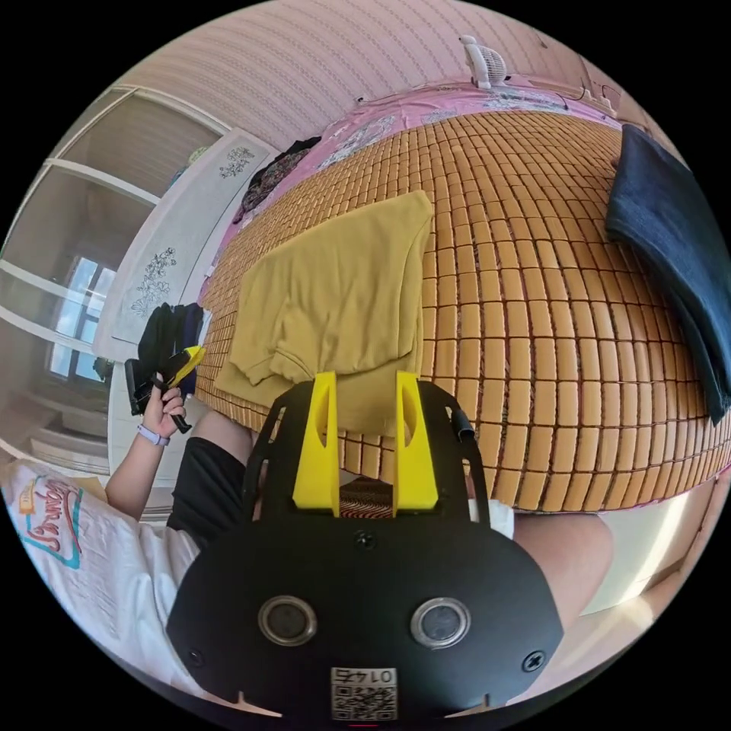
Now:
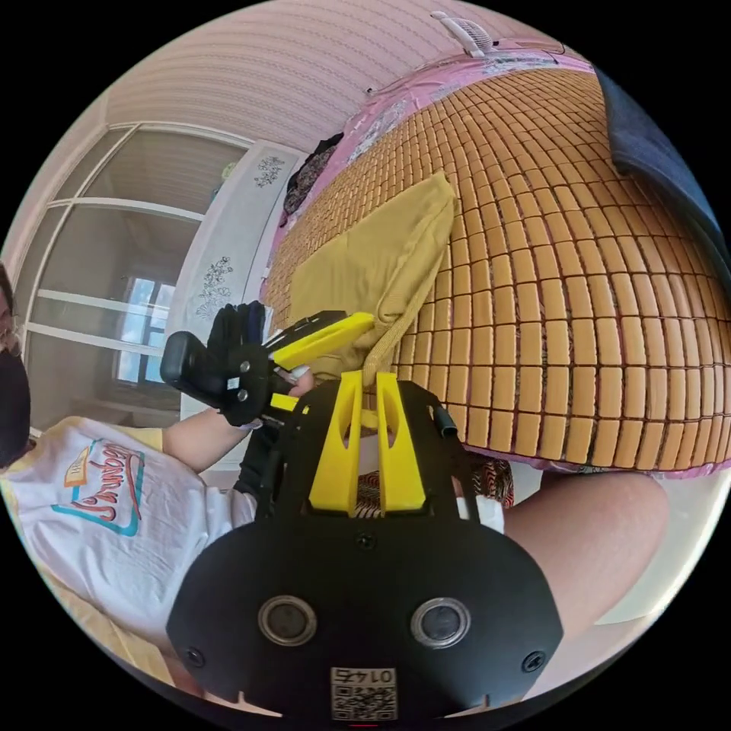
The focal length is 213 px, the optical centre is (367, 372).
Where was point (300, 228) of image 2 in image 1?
[254, 229]
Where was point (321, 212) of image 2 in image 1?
[280, 216]
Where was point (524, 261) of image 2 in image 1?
[495, 314]
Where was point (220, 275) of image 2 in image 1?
[162, 267]
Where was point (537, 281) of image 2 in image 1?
[505, 338]
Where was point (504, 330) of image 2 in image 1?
[467, 384]
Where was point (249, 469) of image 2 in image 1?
[181, 501]
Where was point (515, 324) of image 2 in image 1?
[479, 379]
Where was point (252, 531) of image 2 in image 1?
on the gripper
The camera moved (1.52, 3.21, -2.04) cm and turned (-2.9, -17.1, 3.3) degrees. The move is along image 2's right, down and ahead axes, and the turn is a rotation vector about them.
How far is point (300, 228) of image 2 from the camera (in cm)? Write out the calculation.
In image 1: (254, 229)
Lens distortion: too large to triangulate
Depth ≈ 72.6 cm
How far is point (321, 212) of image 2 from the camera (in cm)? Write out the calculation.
In image 1: (280, 216)
Lens distortion: too large to triangulate
Depth ≈ 56.2 cm
